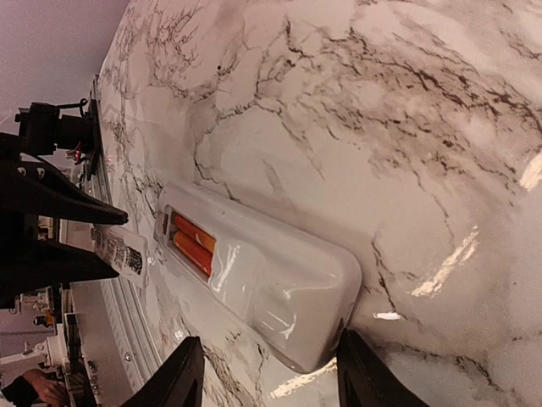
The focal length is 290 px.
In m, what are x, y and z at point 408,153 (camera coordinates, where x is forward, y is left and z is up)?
(0.085, -0.046, 0.015)

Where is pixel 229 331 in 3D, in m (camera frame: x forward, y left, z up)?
(0.145, 0.018, -0.070)

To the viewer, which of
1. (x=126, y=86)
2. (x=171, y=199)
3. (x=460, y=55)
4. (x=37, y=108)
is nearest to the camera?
(x=460, y=55)

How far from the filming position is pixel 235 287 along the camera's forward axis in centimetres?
11.1

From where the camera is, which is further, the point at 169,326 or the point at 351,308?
the point at 169,326

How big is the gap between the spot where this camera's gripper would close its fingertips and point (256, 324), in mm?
11

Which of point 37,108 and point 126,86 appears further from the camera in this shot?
point 37,108

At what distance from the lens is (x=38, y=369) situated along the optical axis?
67.5 cm

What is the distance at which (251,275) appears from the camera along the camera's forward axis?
4.19 inches

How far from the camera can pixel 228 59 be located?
162 mm

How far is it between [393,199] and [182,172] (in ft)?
0.464

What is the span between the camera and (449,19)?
7.2 cm

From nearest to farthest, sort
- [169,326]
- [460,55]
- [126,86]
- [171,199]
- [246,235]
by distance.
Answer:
[460,55], [246,235], [171,199], [169,326], [126,86]

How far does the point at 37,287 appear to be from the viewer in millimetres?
113

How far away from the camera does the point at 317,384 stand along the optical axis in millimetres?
103

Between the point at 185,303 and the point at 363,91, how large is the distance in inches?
6.39

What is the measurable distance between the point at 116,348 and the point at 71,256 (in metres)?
0.245

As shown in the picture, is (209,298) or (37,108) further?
(37,108)

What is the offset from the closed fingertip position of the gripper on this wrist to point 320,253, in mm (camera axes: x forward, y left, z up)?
(0, -16, 34)

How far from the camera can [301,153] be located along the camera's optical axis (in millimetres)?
118

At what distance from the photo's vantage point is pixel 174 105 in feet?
0.688

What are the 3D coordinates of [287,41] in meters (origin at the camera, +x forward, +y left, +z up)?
(0.127, -0.011, 0.078)

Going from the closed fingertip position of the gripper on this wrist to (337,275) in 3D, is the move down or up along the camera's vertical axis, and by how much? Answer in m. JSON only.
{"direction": "up", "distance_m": 0.028}

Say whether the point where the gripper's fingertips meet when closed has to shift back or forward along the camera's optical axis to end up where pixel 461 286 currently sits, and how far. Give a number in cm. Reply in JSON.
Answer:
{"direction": "back", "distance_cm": 2.4}

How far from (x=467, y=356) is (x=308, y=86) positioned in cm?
11.7

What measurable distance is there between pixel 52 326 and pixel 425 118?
3839 mm

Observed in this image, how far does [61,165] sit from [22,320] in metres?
3.220
